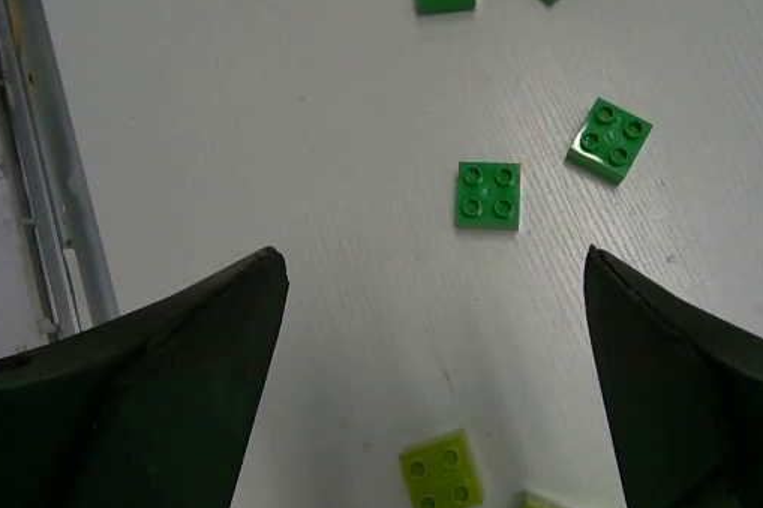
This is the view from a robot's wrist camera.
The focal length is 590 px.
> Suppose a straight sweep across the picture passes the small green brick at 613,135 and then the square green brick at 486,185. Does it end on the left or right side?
left
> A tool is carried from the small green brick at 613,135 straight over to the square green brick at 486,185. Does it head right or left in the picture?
left
